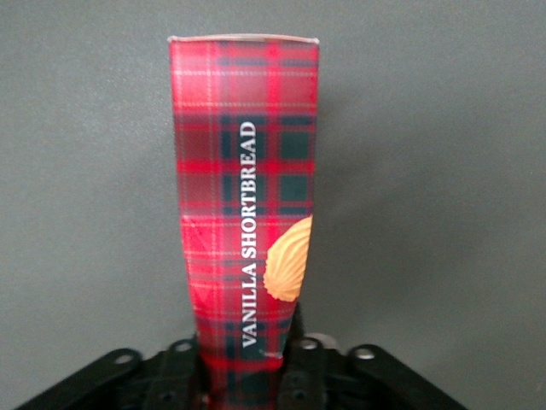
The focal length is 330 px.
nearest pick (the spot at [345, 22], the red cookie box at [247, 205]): The red cookie box at [247, 205]
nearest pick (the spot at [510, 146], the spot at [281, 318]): The spot at [281, 318]
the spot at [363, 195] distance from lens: 20.1 cm
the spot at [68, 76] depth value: 17.7 cm
